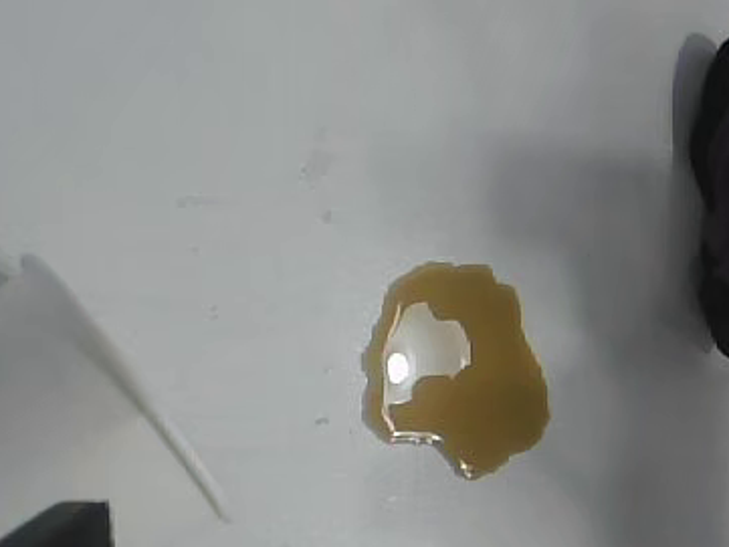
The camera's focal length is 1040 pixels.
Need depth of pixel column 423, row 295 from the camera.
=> 34.3 cm
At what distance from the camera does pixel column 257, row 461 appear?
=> 31.0 cm
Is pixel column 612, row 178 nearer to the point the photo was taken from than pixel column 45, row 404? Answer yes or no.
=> no
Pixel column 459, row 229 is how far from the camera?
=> 35.2 cm
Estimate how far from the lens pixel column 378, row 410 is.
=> 33.3 cm
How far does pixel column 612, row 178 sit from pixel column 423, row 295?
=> 9.9 cm
